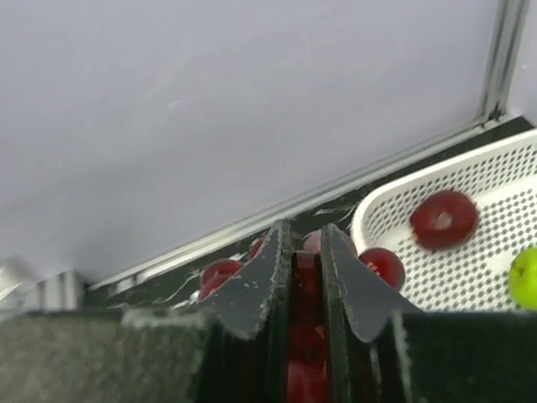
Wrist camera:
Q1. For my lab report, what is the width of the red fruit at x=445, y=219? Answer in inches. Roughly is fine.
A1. 3 inches.

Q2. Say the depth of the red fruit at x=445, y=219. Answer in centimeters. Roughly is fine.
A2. 55 centimeters.

